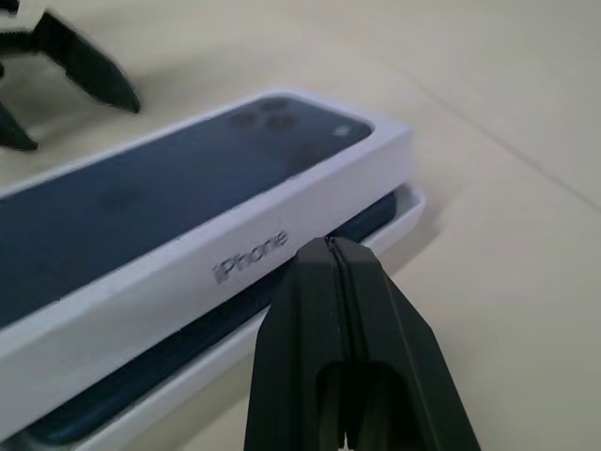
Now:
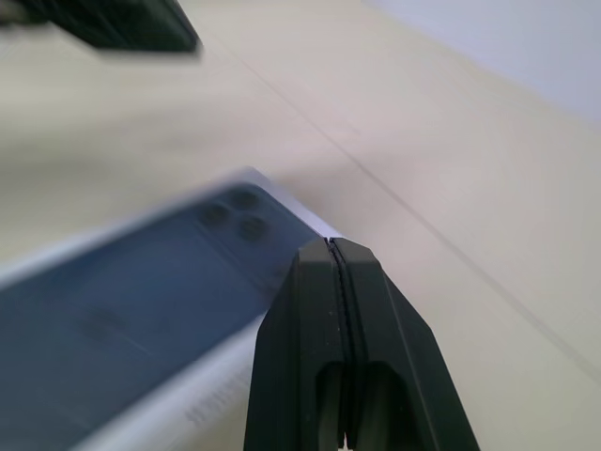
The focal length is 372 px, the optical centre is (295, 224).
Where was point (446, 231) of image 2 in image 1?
[530, 137]
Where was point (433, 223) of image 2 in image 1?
[513, 129]
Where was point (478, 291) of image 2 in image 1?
[576, 200]
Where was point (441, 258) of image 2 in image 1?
[527, 166]
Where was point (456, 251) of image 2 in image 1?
[545, 158]
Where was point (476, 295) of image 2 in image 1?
[574, 204]
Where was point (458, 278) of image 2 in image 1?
[550, 186]
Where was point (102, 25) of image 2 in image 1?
out of view
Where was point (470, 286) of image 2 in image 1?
[566, 194]
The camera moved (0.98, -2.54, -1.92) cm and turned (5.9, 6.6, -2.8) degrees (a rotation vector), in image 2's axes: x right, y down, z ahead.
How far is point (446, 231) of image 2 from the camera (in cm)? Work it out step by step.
Same point in image 1: (530, 137)
Lens distortion: small
Without the rotation = (530, 137) rotated by (-5.9, -6.6, 2.8) degrees = (473, 190)
Disparity in y = 190 - 231 = -41 px
Pixels from centre = 190 - 224 = -34 px
Depth = (focal length · move down - pixels from centre · move ahead) / disparity = (372 · (-2.54) - (-34) · (-1.92)) / (-41) = (-944.88 - 65.28) / (-41) = -1010.16 / (-41) = 24.6 cm
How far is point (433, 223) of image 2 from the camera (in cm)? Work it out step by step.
Same point in image 1: (513, 129)
Lens distortion: small
Without the rotation = (513, 129) rotated by (-5.9, -6.6, 2.8) degrees = (459, 182)
Disparity in y = 182 - 223 = -41 px
Pixels from centre = 182 - 224 = -42 px
Depth = (focal length · move down - pixels from centre · move ahead) / disparity = (372 · (-2.54) - (-42) · (-1.92)) / (-41) = (-944.88 - 80.64) / (-41) = -1025.52 / (-41) = 25.0 cm
